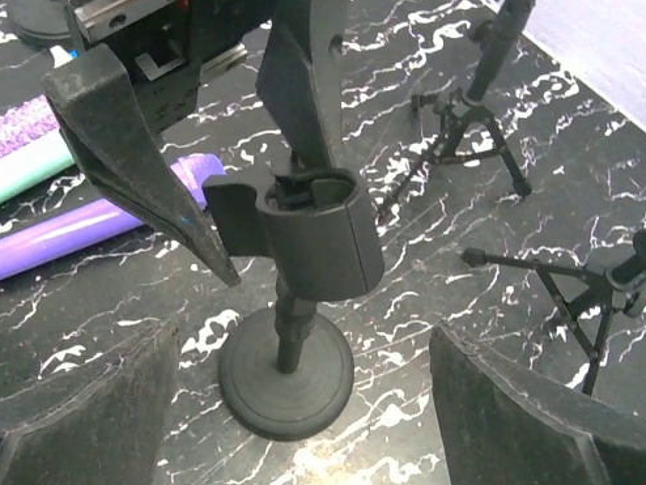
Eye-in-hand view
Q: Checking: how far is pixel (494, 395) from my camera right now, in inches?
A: 4in
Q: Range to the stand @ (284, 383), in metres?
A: 0.41m
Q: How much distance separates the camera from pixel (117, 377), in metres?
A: 0.10m
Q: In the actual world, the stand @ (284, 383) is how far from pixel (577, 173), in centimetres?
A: 39cm
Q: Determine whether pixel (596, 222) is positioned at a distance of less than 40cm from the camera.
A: no
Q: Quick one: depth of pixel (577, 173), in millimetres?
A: 556mm
